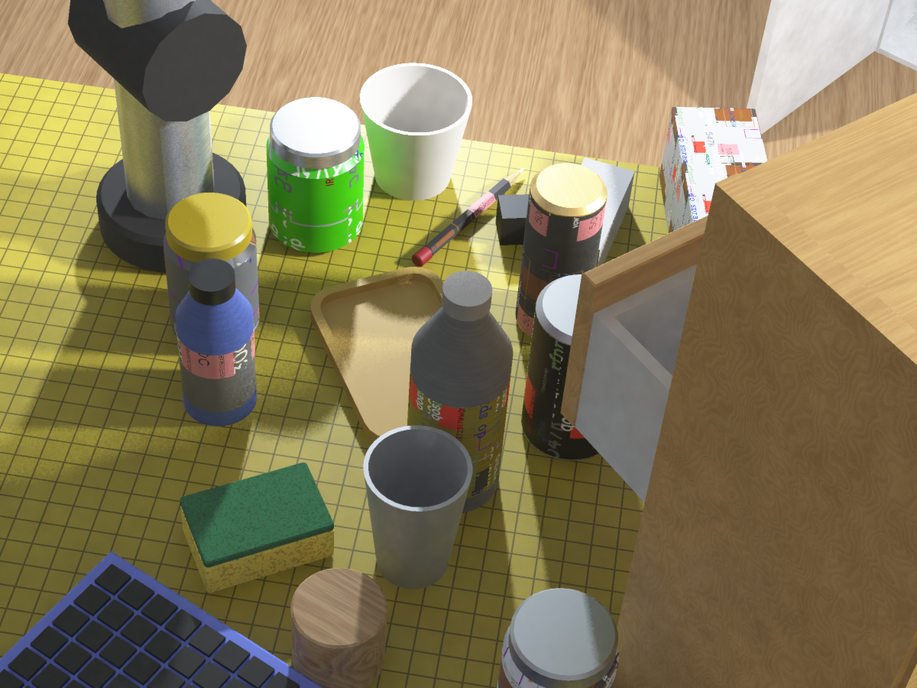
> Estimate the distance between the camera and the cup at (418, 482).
111.5 centimetres
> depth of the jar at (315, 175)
125.6 centimetres
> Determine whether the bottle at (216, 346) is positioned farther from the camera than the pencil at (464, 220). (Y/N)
N
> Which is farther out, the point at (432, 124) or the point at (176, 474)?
the point at (432, 124)
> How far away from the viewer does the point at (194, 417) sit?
120.1 centimetres
